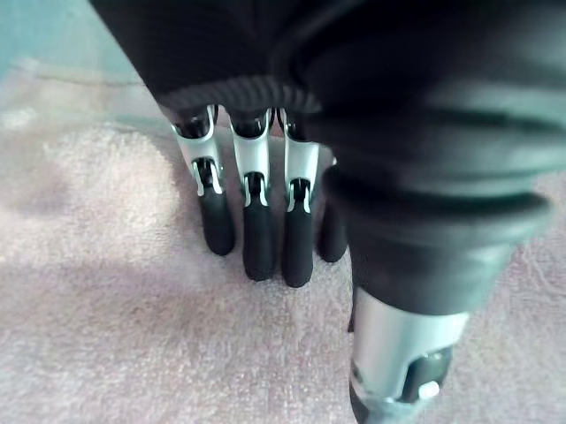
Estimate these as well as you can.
[request] Tell me the distance from the camera to the towel at (106,336). Reply in plain English.
[reply] The depth is 12.2cm.
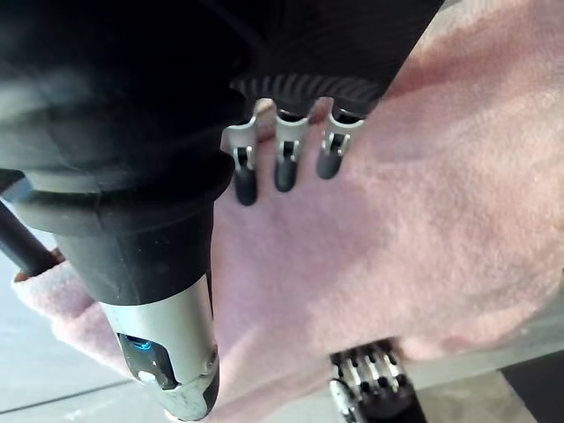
[request] Tell me the distance from the camera to pixel (260,77). Reply in plain English.
[reply] The depth is 6.6cm.
